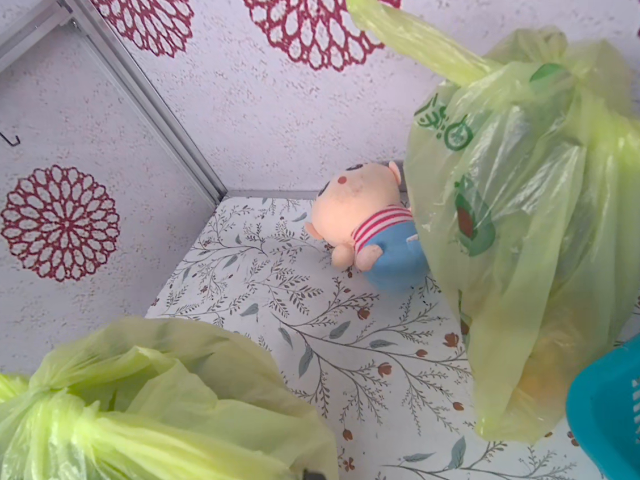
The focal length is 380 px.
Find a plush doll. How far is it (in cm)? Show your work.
Location: (361, 220)
Edge pixels: (344, 171), (379, 289)
Apparent size = √((379 - 344)² + (289 - 171)²) = 123 px
Actual size ≈ 14.2 cm
Depth = focal length × actual size / apparent size = 380 × 14.2 / 123 = 43.9 cm
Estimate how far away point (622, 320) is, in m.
0.260
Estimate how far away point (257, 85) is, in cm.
55.4
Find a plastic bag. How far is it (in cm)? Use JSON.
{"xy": [531, 161], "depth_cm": 21.1}
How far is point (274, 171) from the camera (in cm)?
69.2
